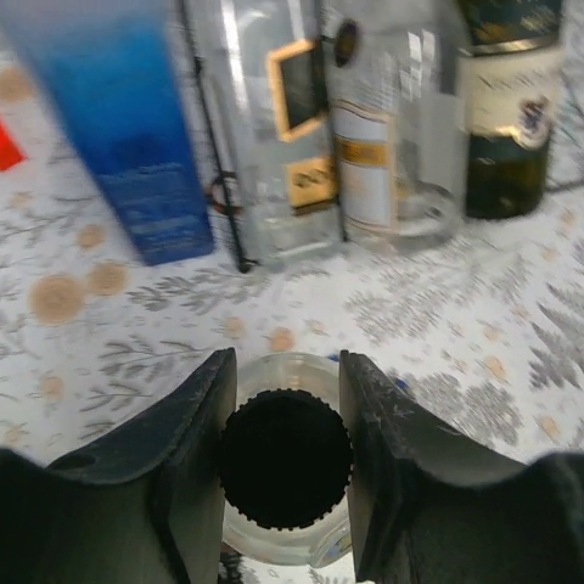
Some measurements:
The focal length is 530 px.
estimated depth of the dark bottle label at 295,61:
30.6 centimeters.
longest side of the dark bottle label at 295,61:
5.2 centimeters.
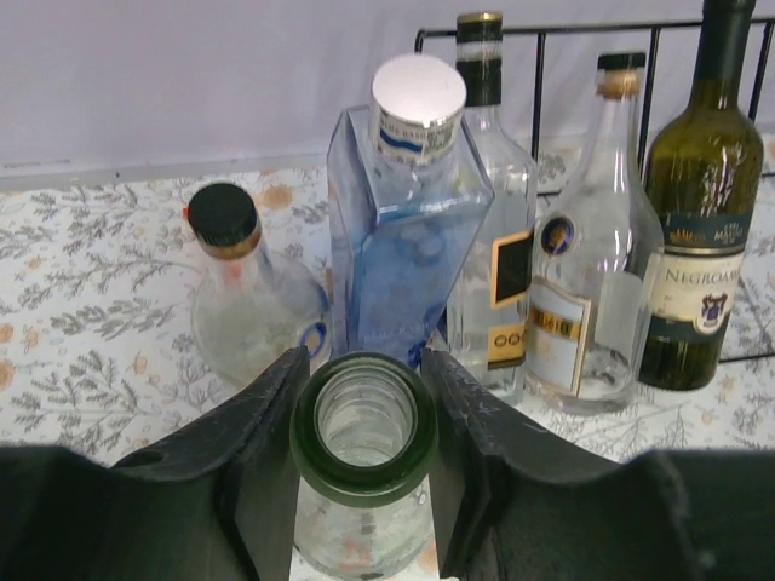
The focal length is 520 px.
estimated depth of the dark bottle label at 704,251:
36.9 centimeters.
